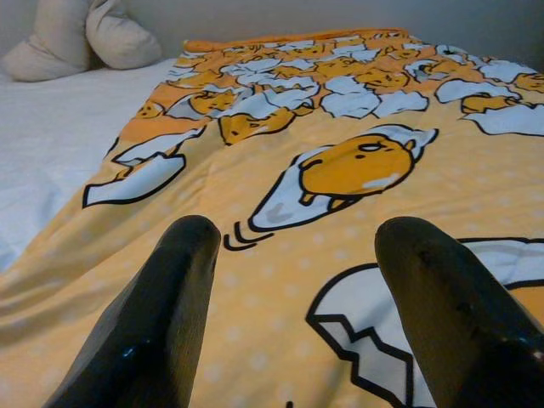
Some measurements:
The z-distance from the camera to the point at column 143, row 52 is 109 centimetres.
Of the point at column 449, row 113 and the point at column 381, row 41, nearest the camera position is the point at column 449, row 113.
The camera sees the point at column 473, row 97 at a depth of 56 centimetres.
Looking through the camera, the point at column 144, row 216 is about 36 centimetres away.
